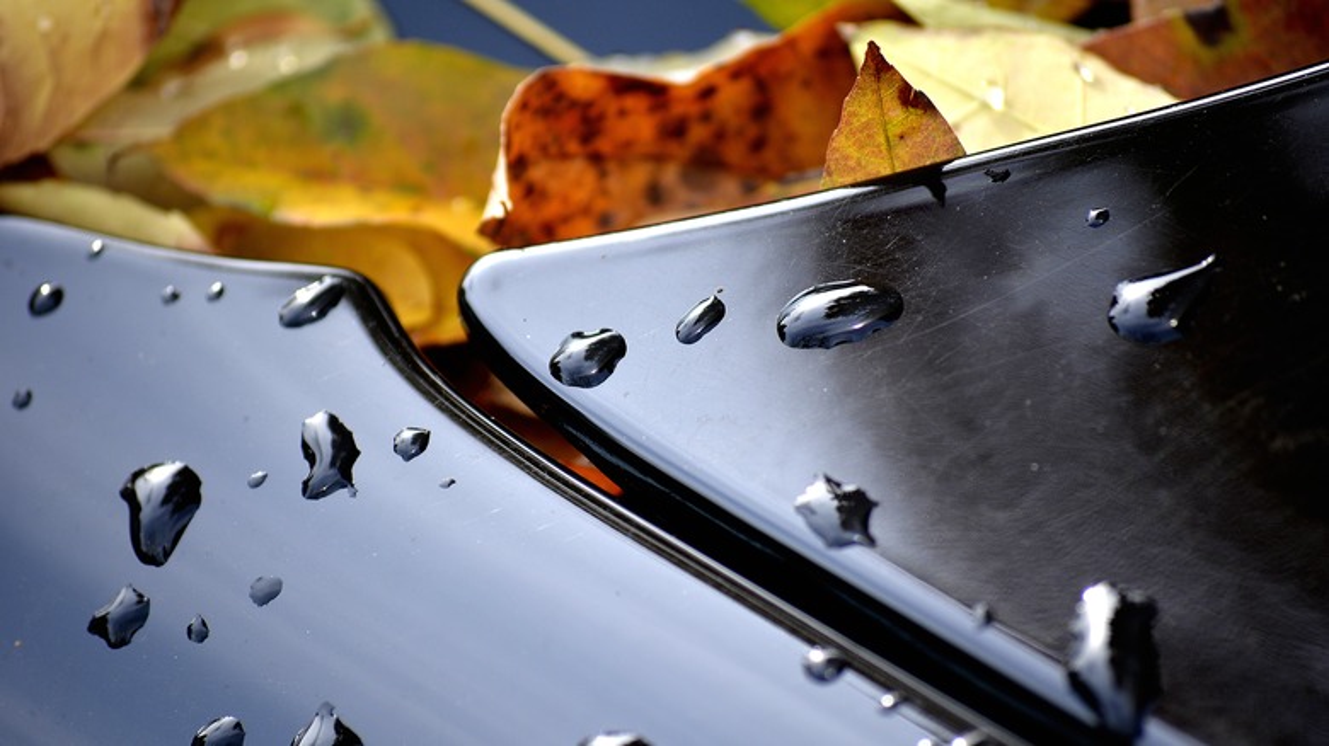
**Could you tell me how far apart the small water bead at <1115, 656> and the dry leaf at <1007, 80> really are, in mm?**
around 55 mm

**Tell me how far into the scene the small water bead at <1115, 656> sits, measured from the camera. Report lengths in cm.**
around 8.2 cm

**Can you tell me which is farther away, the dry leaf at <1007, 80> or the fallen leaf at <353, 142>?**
the fallen leaf

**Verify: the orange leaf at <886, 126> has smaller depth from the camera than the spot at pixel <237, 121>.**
yep

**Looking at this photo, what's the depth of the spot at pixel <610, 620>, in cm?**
around 8.9 cm

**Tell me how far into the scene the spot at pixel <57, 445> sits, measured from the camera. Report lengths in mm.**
around 100 mm

